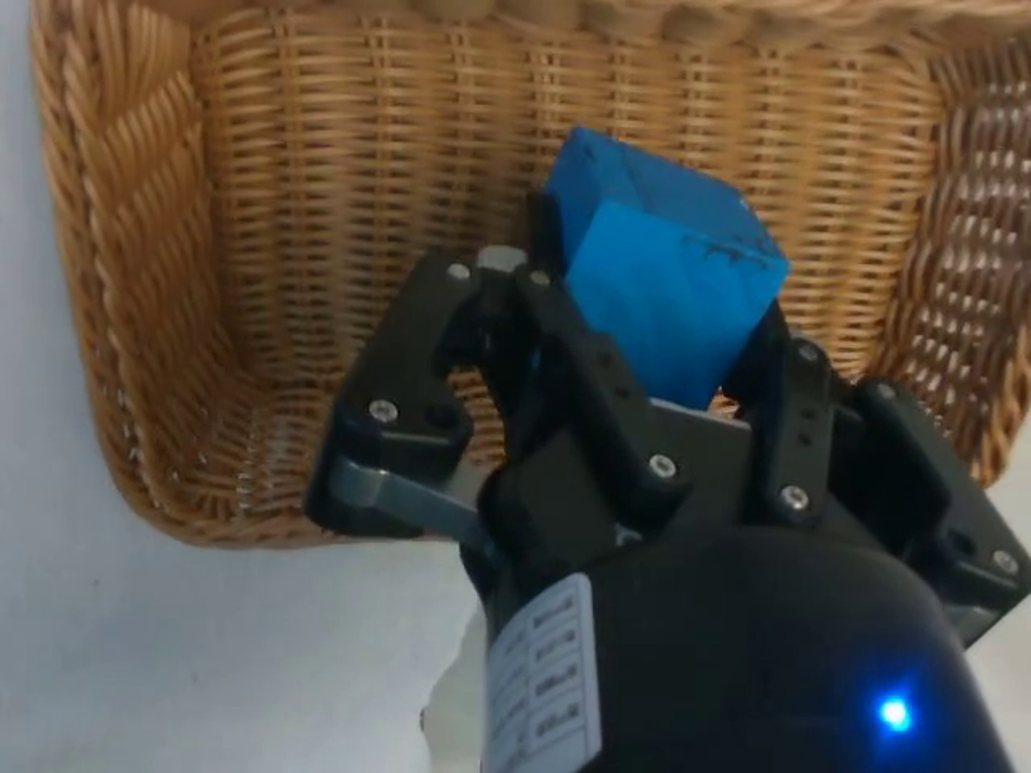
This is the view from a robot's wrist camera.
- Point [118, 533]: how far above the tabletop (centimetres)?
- approx. 0.0 centimeters
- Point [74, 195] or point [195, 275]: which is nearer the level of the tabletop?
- point [195, 275]
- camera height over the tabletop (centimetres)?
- approx. 30.7 centimeters
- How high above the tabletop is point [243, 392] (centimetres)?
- approx. 1.8 centimeters
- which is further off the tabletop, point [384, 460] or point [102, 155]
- point [384, 460]
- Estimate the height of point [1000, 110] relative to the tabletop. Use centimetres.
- approx. 2.2 centimeters
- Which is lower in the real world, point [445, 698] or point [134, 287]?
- point [445, 698]
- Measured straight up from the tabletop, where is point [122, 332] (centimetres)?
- approx. 6.3 centimeters
